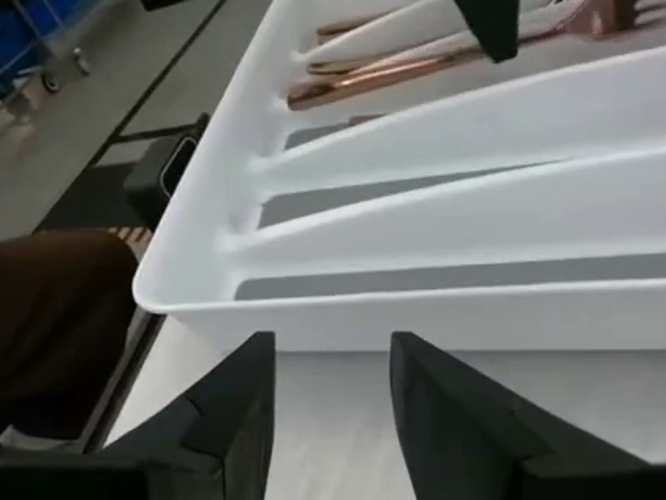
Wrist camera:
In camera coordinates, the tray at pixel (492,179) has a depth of 19.8 centimetres.
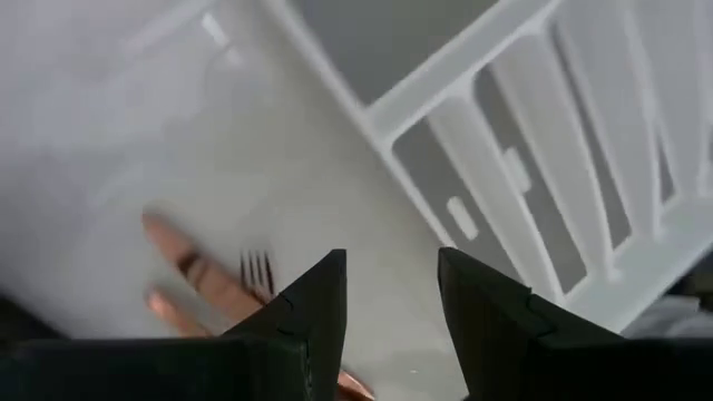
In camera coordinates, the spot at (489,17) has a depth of 20.3 centimetres.
